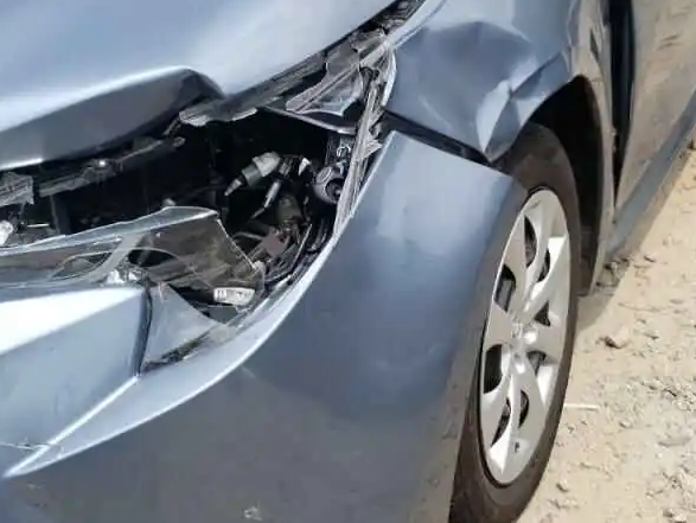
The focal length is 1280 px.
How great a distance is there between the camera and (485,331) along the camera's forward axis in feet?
6.36

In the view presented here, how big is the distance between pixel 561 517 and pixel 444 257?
0.87 meters

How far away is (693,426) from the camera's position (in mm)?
2662

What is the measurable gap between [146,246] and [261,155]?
9.6 inches

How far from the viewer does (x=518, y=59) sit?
6.44ft

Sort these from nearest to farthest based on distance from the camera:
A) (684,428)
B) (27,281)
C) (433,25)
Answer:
(27,281), (433,25), (684,428)

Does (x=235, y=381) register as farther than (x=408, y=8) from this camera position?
No

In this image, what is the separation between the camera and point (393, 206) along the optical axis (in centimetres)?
169

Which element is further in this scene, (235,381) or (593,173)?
(593,173)

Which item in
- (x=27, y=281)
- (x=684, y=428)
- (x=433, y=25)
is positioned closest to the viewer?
(x=27, y=281)

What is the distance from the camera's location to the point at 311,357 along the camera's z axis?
160cm

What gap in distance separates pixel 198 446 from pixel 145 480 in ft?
0.24

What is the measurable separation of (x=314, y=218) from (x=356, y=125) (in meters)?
0.14

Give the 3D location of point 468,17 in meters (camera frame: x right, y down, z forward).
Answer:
(0.18, -0.36, 1.90)

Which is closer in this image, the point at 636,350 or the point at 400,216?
the point at 400,216

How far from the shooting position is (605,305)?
10.3 feet

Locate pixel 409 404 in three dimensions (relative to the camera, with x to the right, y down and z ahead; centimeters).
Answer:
(8, 19, 171)

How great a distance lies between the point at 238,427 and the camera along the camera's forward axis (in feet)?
5.10

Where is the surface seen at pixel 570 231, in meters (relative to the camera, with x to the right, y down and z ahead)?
(0.40, -0.05, 2.32)

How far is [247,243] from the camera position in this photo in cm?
167

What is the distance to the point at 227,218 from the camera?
171 cm

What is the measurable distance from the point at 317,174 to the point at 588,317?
1548 millimetres

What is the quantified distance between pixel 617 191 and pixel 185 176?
122 centimetres
